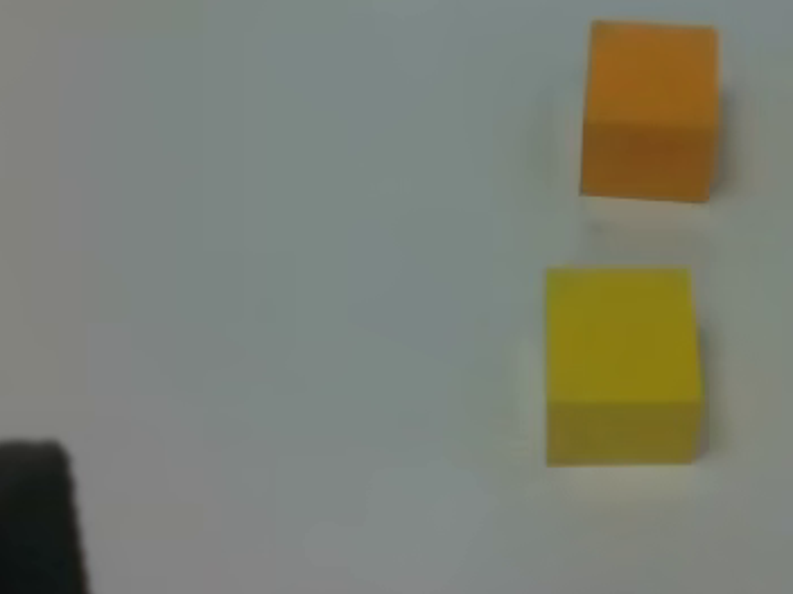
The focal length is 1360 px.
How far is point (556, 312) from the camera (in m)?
0.36
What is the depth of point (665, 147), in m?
0.41
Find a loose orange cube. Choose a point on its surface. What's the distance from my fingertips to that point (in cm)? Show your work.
Where the fingertips would meet: at (540, 500), depth ~ 12.0 cm
Loose orange cube: at (649, 111), depth ~ 40.2 cm
Ahead = object depth - fingertip depth = 40.2 - 12.0 = 28.2 cm
Right of the fingertips ~ 4.3 cm
Down from the fingertips ~ -4.2 cm
Distance = sqrt(ahead**2 + right**2 + down**2) = sqrt(28.2**2 + 4.3**2 + (-4.2)**2) = 28.8 cm
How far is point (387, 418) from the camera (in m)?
0.38
